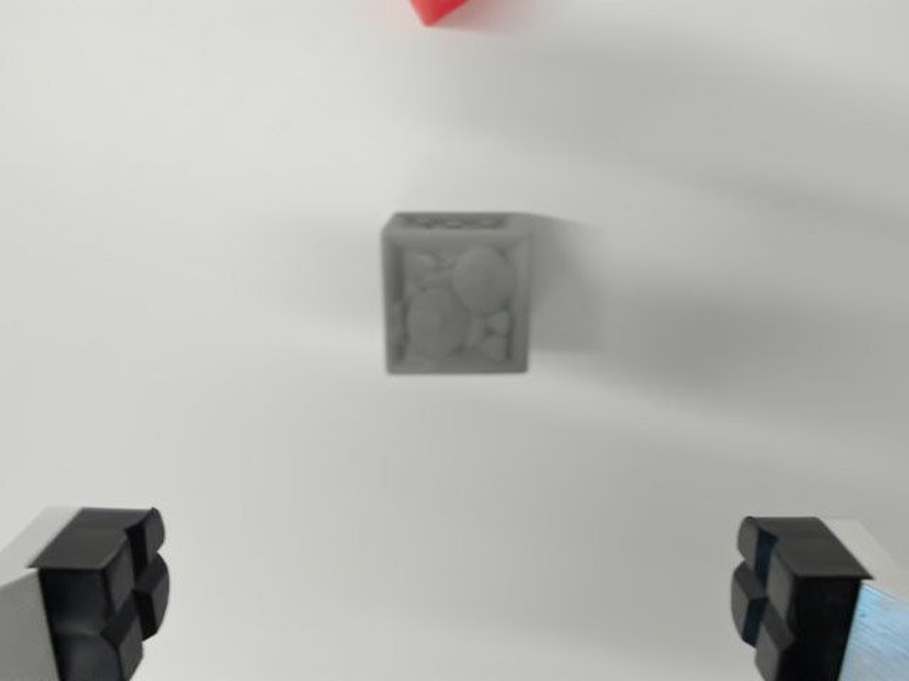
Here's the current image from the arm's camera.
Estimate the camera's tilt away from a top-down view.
16°

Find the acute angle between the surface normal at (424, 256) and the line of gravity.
7°

